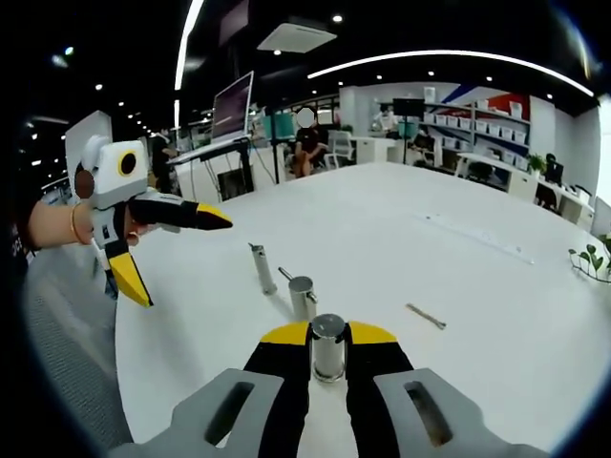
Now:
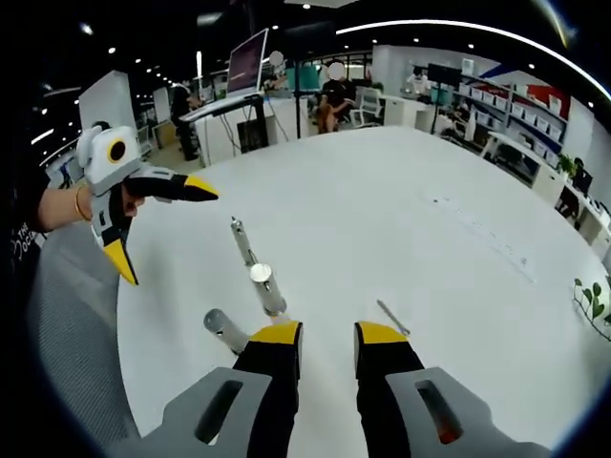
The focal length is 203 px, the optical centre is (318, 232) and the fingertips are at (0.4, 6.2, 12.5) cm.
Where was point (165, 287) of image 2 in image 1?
[171, 323]
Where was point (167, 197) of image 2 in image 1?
[176, 224]
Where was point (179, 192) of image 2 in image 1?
[190, 219]
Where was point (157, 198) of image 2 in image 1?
[163, 227]
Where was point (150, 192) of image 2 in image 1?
[156, 218]
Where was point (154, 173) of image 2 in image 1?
[161, 198]
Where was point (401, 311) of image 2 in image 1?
[430, 309]
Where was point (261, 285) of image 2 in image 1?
[304, 296]
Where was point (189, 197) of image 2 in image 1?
[200, 225]
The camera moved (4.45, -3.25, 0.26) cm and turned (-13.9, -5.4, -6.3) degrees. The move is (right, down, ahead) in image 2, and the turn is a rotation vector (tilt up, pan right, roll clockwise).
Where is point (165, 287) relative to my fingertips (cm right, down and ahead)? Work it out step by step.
Match in image 1: (171, 323)
Lens distortion: too large to triangulate
Depth: about 20.9 cm
Right of the camera: about -20.8 cm
Down from the camera: about 7.5 cm
Offset = (right, down, depth) - fingertips = (-20.8, 7.5, 20.9) - (0.4, 6.2, 12.5) = (-21.2, 1.3, 8.4) cm
Between the fingers? no
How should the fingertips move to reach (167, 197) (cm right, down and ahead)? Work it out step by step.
Match in image 1: (176, 224)
Lens distortion: too large to triangulate
Depth: about 19.5 cm
Right of the camera: about -18.6 cm
Down from the camera: about -4.3 cm
Offset = (right, down, depth) - fingertips = (-18.6, -4.3, 19.5) - (0.4, 6.2, 12.5) = (-19.0, -10.5, 7.0) cm
Between the fingers? no
